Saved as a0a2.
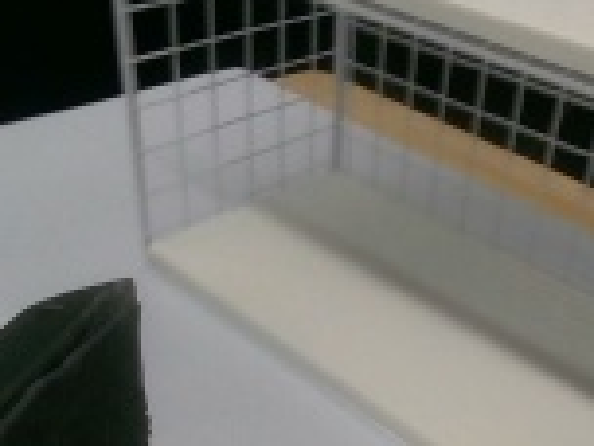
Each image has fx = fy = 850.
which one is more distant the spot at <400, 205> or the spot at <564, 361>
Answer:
the spot at <400, 205>
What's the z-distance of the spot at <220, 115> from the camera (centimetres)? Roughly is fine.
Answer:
approximately 71 cm
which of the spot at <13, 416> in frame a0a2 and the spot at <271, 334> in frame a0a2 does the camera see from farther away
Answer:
the spot at <271, 334> in frame a0a2
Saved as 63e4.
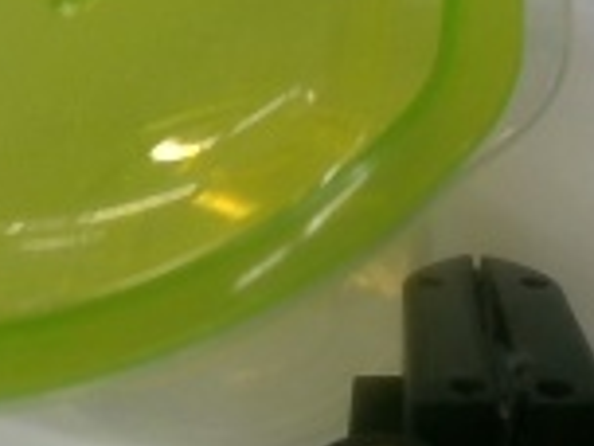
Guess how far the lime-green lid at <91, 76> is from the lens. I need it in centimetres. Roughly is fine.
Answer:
approximately 19 cm
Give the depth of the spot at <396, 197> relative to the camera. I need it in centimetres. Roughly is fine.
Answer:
approximately 14 cm
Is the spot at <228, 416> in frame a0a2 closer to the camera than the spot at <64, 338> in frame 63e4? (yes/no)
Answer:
no
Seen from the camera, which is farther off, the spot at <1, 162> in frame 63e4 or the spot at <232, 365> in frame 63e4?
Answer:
the spot at <1, 162> in frame 63e4
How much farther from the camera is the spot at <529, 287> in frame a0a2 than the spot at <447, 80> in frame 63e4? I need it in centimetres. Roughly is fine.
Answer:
31 cm
